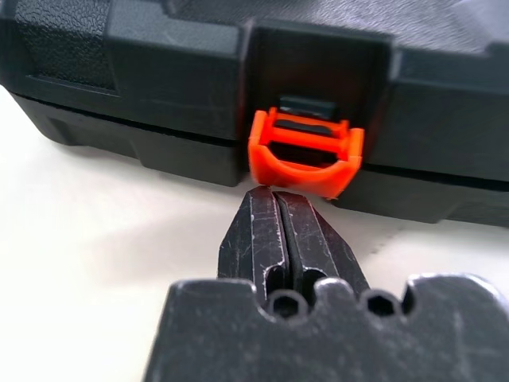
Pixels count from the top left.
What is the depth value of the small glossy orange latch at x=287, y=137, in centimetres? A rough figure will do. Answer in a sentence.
The small glossy orange latch at x=287, y=137 sits 8 centimetres from the camera.

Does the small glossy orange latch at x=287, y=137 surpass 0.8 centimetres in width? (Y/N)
Y.

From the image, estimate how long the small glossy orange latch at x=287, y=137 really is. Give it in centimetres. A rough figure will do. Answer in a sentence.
The estimate for the length of the small glossy orange latch at x=287, y=137 is 3 centimetres.

